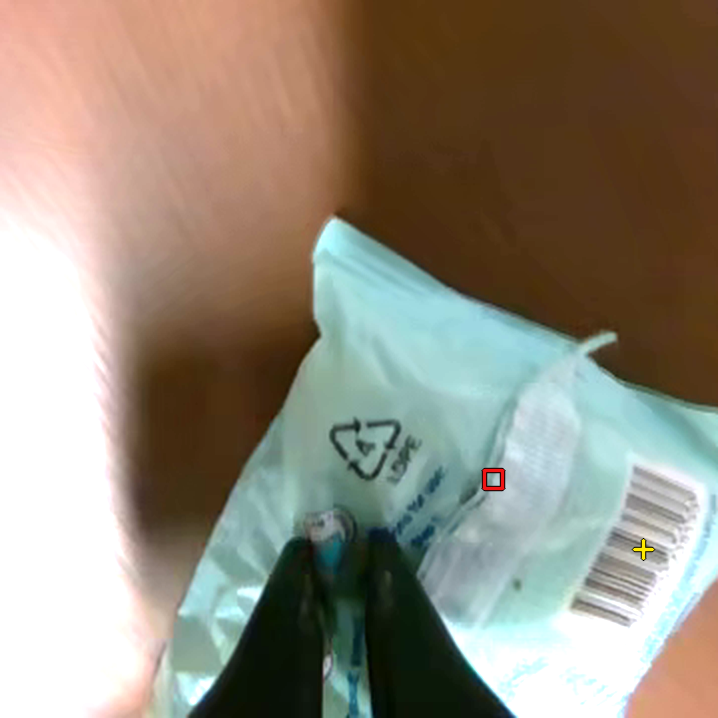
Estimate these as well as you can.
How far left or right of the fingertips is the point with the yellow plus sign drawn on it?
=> Best guess: 0.053 metres to the right.
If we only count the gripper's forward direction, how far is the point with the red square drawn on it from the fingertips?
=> 0.012 metres more.
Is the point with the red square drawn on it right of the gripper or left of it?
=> It's right for the point with the red square drawn on it.
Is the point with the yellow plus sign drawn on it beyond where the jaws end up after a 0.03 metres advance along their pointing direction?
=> no
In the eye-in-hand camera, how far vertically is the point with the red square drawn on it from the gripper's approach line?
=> Go 0.012 metres up.
